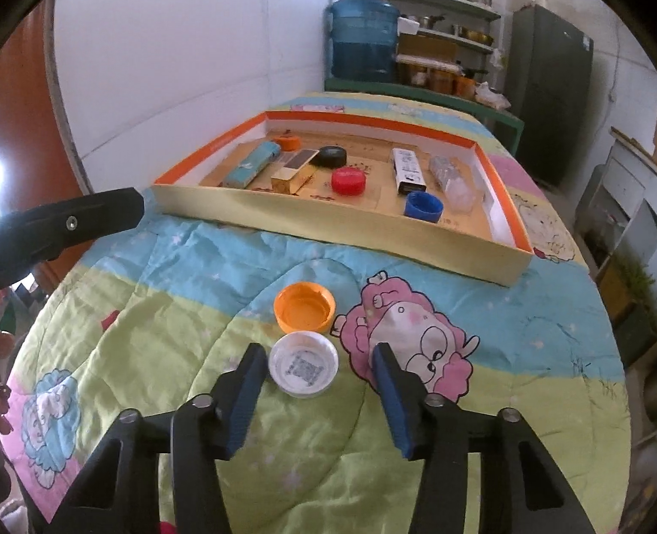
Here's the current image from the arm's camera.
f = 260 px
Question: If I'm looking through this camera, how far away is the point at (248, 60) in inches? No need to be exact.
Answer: 15

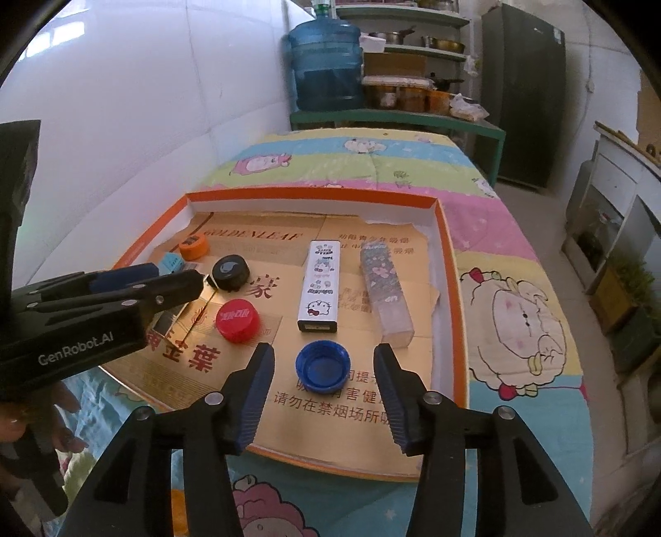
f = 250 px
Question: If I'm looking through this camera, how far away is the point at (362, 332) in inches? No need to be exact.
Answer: 6

